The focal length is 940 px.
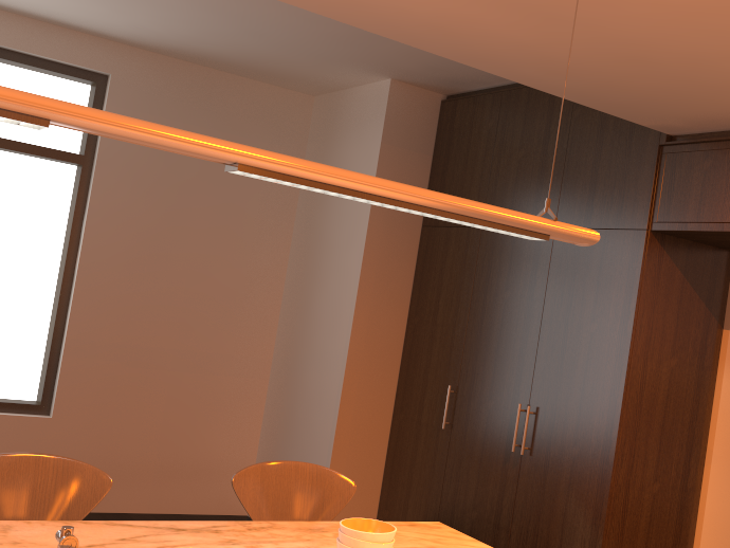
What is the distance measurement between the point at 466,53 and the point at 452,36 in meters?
0.20

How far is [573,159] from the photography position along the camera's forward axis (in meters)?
4.85

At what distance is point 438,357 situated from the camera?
222 inches

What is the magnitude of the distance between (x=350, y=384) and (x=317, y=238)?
1.10m

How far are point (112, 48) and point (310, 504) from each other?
400 centimetres

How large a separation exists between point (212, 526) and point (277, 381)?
154 inches

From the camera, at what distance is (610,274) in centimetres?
449

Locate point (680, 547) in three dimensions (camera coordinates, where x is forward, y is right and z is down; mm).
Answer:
(4557, 1562, 1354)

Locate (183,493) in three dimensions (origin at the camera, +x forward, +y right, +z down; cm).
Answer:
(644, -122, 148)

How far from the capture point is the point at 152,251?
20.6 ft

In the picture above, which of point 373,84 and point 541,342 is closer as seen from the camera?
point 541,342

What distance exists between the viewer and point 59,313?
6.10 m

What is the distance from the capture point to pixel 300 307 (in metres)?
6.43

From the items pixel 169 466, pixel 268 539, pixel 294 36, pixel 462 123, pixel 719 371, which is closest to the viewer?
pixel 268 539

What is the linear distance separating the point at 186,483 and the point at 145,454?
0.36 meters

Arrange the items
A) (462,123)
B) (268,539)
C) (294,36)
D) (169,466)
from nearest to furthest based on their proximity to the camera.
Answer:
(268,539) < (294,36) < (462,123) < (169,466)

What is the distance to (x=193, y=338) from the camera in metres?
6.42

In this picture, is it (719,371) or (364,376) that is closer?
(719,371)

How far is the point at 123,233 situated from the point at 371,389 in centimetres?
190

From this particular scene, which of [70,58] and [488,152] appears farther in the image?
[70,58]

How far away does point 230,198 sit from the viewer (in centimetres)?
650

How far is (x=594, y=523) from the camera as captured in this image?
4.35m

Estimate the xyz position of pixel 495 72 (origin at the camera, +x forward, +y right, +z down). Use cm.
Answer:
(376, 53, -81)
